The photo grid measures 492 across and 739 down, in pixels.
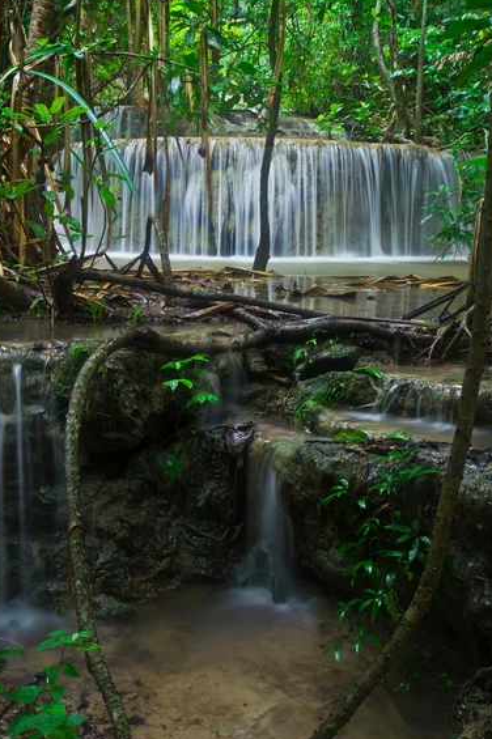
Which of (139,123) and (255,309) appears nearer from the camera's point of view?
(255,309)

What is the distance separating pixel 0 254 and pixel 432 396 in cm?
351

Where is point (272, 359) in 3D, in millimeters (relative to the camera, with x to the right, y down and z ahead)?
(185, -72, 5060)

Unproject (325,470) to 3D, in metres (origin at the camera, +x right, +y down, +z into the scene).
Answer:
(0.39, 0.50, 3.62)

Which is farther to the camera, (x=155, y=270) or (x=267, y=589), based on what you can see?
(x=155, y=270)

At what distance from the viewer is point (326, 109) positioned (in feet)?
62.9

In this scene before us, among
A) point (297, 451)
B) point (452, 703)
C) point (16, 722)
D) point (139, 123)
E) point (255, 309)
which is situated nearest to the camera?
point (16, 722)

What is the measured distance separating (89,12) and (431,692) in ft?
23.3

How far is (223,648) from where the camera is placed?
3478 mm

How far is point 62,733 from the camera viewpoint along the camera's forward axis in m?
1.87

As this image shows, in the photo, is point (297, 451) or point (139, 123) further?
point (139, 123)

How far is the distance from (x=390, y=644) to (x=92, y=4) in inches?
294

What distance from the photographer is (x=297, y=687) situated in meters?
3.17

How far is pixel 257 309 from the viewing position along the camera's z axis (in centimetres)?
556

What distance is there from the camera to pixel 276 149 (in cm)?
1293

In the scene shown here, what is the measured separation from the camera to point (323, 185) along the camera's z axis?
13.1 meters

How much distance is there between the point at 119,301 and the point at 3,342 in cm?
157

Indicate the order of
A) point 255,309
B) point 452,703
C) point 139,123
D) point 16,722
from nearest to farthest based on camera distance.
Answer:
1. point 16,722
2. point 452,703
3. point 255,309
4. point 139,123

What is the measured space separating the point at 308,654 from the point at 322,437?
1177 mm

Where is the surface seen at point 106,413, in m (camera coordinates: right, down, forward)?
(-0.78, 0.25, 4.09)

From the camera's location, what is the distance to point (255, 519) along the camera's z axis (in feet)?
13.7

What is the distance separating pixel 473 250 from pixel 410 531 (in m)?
2.32

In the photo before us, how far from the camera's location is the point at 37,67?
4863 millimetres
